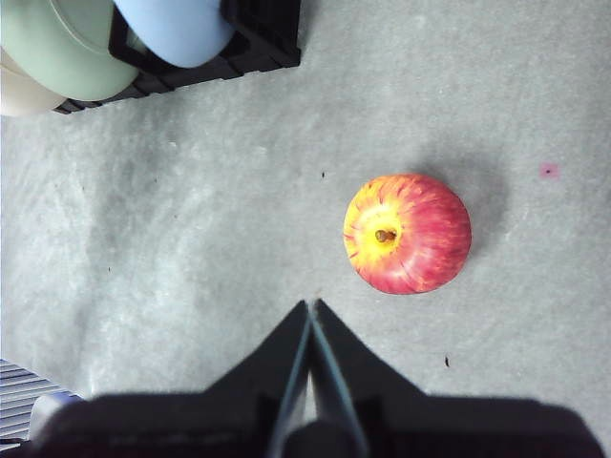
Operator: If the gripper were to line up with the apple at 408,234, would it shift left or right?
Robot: right
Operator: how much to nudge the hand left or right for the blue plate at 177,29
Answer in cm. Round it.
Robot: 9 centimeters left
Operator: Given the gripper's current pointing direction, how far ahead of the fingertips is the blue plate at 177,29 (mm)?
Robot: 202 millimeters
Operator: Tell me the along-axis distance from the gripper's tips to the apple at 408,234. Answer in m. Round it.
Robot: 0.10 meters
